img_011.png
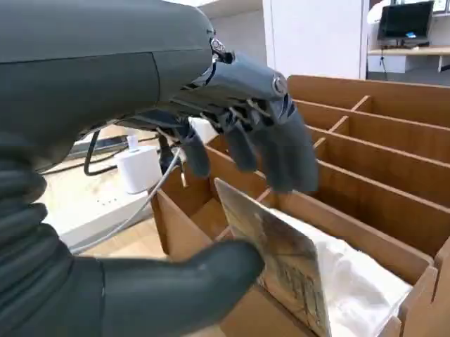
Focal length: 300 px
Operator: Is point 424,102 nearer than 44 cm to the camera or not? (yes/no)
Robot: yes
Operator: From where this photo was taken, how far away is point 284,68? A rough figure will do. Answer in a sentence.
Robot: The camera is 39 cm from point 284,68.
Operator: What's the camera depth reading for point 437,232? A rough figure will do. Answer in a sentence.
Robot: The camera is 13 cm from point 437,232.
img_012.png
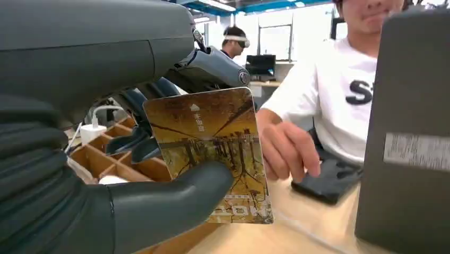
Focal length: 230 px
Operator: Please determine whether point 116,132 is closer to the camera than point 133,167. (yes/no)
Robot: no
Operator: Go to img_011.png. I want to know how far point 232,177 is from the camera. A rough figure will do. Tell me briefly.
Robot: Roughly 24 cm from the viewpoint.
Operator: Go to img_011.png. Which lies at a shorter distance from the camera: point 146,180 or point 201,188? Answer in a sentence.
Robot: I'd say point 201,188.
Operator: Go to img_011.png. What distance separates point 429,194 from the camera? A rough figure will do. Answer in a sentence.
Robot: Point 429,194 sits about 15 cm away.
